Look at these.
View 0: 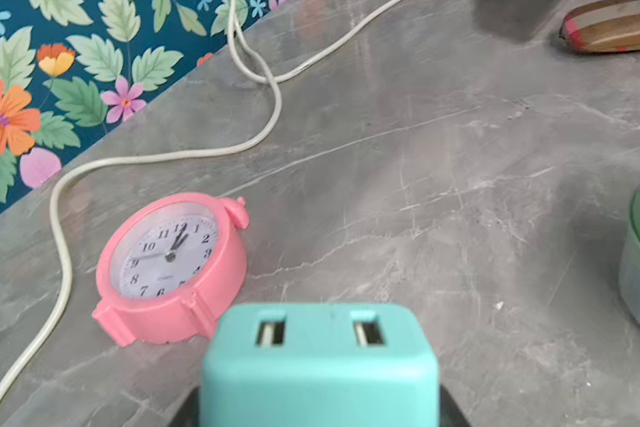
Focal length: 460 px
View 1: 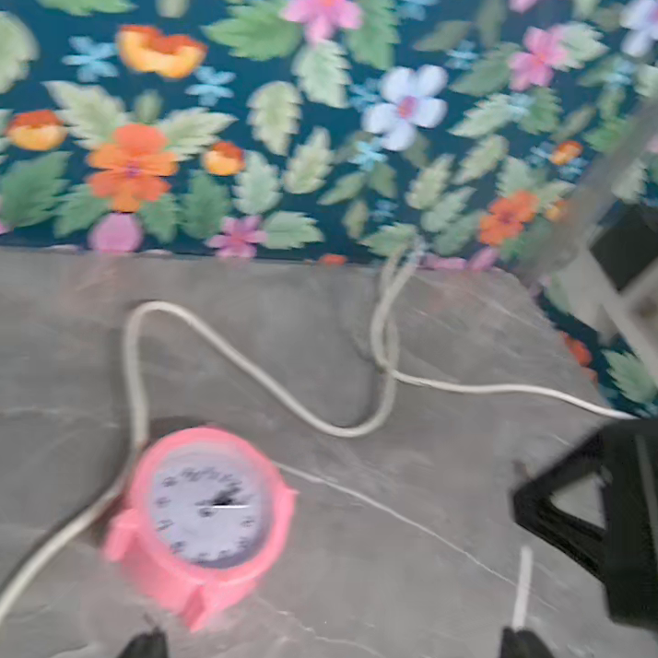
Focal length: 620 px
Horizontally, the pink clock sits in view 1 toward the left.
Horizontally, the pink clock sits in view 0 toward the left.
